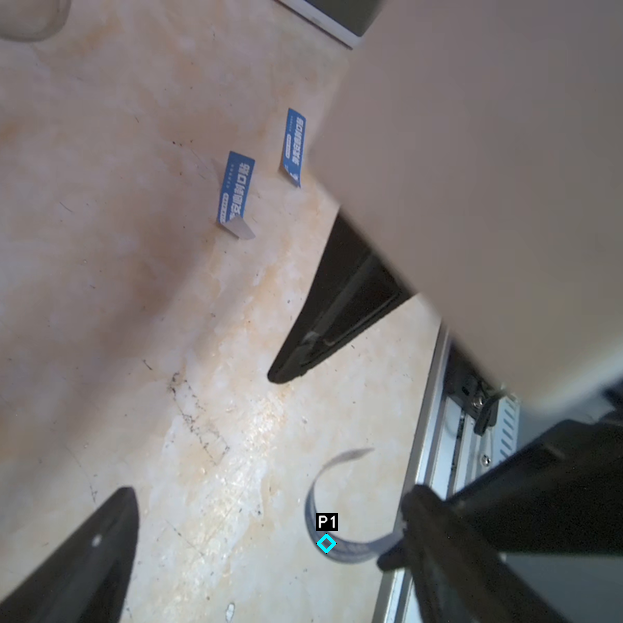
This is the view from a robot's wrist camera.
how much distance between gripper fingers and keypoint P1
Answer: 17 cm
